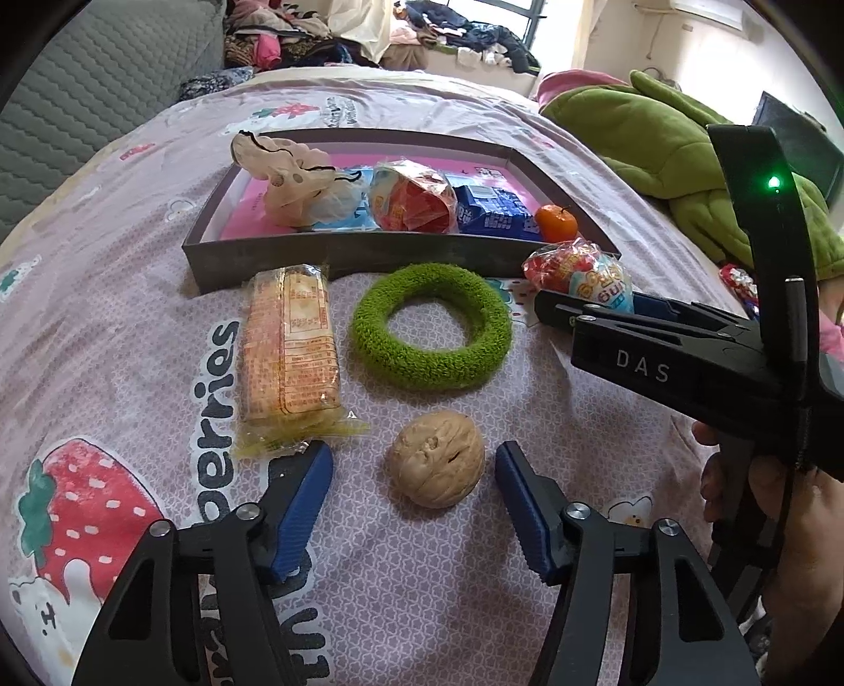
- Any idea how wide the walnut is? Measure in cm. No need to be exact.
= 3
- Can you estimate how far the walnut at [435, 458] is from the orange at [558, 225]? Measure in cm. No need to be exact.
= 21
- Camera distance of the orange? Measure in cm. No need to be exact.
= 22
